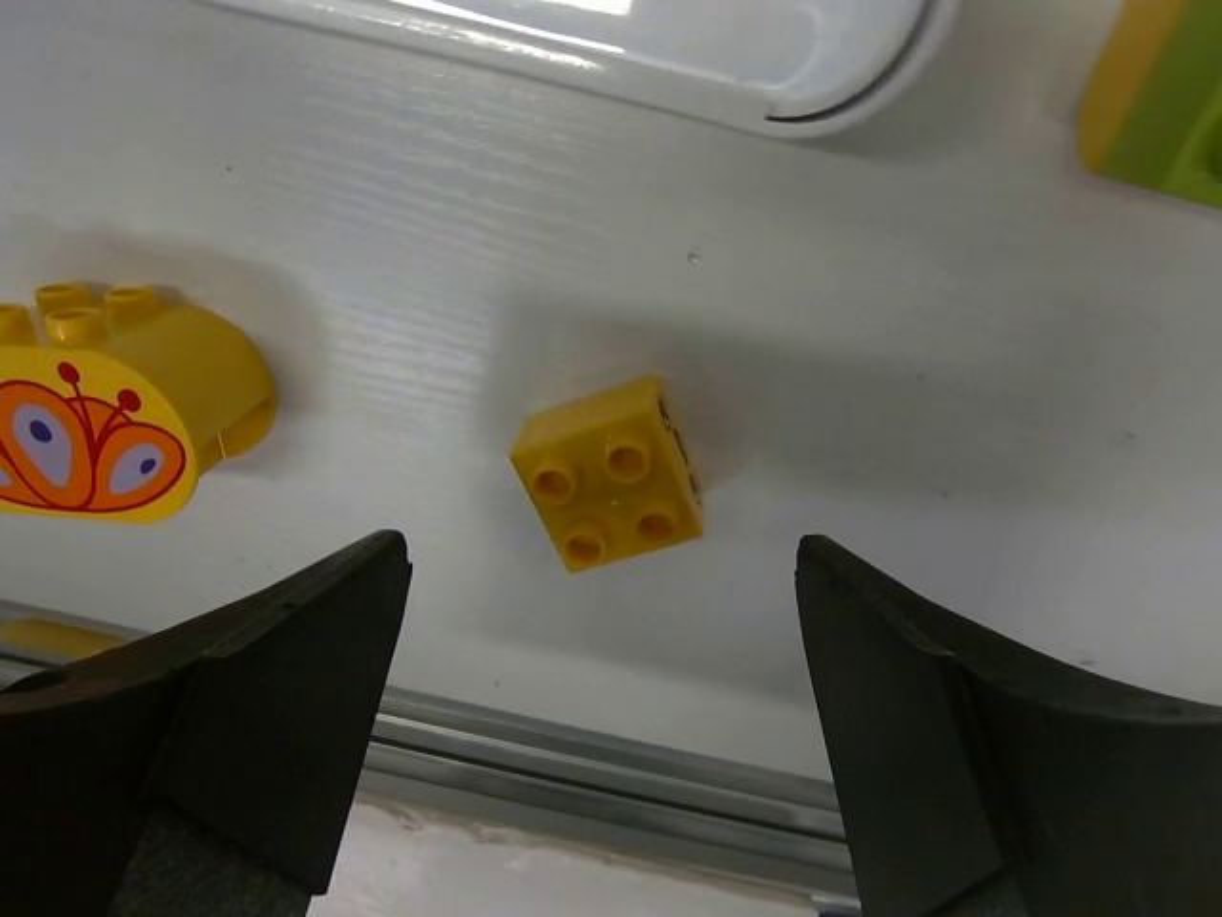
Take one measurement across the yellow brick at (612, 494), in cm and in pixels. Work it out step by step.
Actual span ~ 3.5 cm
Endpoints: (580, 400), (633, 555)
Span in pixels = sqrt((633 - 580)**2 + (555 - 400)**2) = 164 px
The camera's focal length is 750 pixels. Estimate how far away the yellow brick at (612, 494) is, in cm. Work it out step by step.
Depth = focal length * actual span / span in pixels = 750 * 3.5 / 164 = 16.0 cm
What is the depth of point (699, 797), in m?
0.219
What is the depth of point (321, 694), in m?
0.110
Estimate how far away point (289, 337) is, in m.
0.164
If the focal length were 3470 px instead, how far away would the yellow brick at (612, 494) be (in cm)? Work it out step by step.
Depth = focal length * actual span / span in pixels = 3470 * 3.5 / 164 = 74.1 cm
